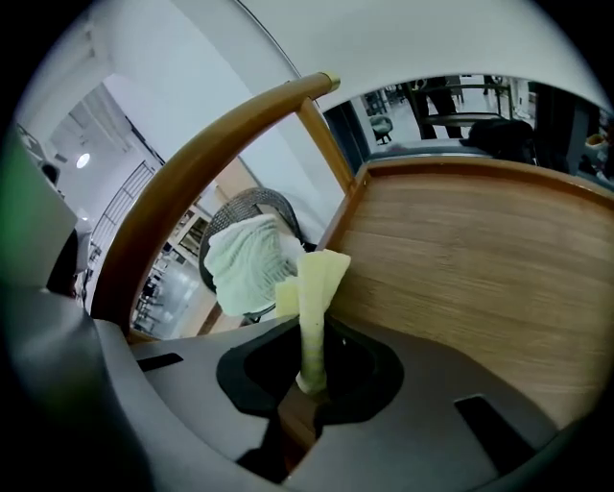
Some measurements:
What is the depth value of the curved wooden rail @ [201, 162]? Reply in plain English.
6.0 cm.

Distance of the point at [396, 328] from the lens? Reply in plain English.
Looks like 7.9 cm.

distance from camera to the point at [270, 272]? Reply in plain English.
Close to 41.7 cm.

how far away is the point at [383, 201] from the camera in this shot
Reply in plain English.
About 14.1 cm.

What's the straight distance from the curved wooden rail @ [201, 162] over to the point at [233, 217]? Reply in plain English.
Looks like 73.8 cm.

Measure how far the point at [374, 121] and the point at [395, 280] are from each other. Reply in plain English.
About 136.9 cm apart.

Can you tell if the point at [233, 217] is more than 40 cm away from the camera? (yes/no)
Yes.

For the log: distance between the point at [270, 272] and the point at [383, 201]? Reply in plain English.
It's about 36.5 cm.

